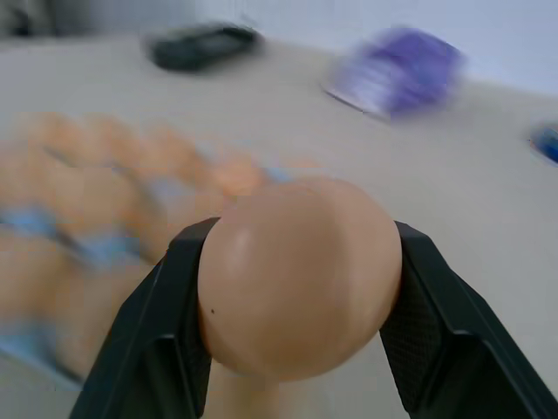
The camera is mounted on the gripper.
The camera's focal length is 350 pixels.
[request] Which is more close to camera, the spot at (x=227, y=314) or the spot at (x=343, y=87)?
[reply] Looks like the spot at (x=227, y=314).
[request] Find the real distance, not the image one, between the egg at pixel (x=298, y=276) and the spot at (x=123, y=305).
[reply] I'd say 3.3 cm.
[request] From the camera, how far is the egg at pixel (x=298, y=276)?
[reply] Approximately 6.3 cm.
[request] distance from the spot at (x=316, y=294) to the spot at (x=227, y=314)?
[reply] Somewhere around 1.6 cm.
